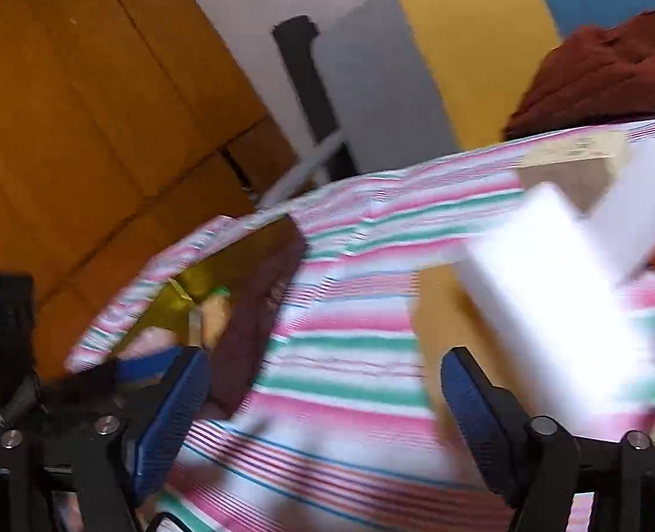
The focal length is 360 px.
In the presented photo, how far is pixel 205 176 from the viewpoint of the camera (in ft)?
4.235

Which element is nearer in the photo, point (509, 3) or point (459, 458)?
point (459, 458)

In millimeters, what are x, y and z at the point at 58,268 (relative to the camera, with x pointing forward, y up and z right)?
(855, -18, -788)

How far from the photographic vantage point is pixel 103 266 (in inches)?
38.29

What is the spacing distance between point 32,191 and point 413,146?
45.61 inches

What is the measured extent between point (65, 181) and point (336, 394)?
108.8 cm

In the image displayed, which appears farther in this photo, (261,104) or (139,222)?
(261,104)

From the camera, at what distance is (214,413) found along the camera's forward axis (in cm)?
27.3

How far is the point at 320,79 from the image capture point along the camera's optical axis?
3.823 feet

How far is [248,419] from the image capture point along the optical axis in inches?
10.41

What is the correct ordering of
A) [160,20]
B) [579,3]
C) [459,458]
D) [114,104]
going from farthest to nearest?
1. [160,20]
2. [114,104]
3. [579,3]
4. [459,458]

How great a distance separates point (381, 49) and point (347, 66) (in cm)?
13.5

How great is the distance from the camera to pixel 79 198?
921 millimetres

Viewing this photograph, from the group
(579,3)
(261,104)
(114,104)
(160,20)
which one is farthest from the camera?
(261,104)

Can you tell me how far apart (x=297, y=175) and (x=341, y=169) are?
30.1 centimetres

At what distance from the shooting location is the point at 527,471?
6.2cm

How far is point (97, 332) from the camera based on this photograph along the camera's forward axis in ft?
2.092

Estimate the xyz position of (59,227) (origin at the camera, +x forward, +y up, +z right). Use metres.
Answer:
(0.867, 0.107, -0.798)

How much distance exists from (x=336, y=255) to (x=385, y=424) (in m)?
0.235

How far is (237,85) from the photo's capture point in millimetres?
1435

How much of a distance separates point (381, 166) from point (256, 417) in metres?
0.983

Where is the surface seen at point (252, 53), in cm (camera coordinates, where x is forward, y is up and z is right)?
(138.2, 93.3, -33.0)

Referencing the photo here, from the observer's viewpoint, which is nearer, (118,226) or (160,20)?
(118,226)
